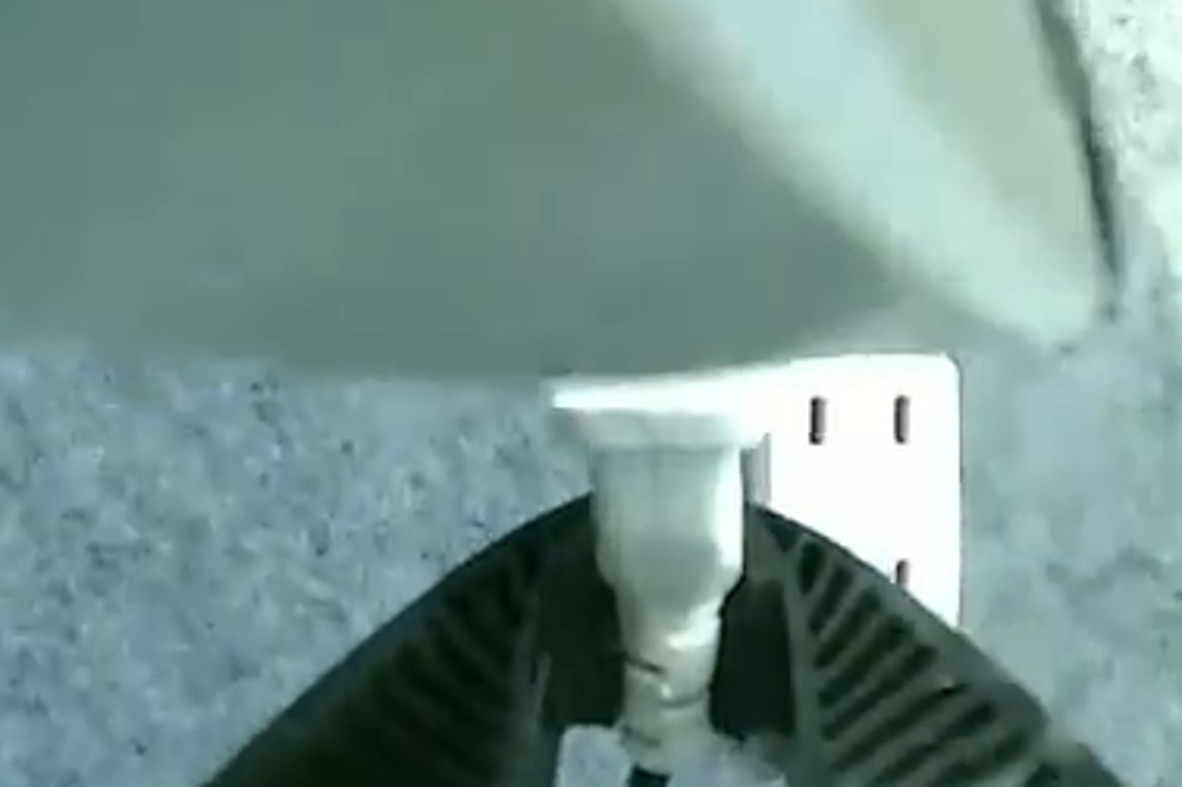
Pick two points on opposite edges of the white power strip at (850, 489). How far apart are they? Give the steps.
Actual size ≈ 2.9 cm
Edges: (763, 489), (960, 489)
Size in pixels = 960 - 763 = 197 px
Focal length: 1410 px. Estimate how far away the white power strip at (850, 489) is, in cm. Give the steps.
Depth = focal length * actual size / size in pixels = 1410 * 2.9 / 197 = 20.8 cm
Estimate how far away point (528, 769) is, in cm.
9.4
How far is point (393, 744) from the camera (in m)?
0.091
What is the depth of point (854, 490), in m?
0.193
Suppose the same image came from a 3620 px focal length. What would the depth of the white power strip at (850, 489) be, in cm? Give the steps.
Depth = focal length * actual size / size in pixels = 3620 * 2.9 / 197 = 53.3 cm
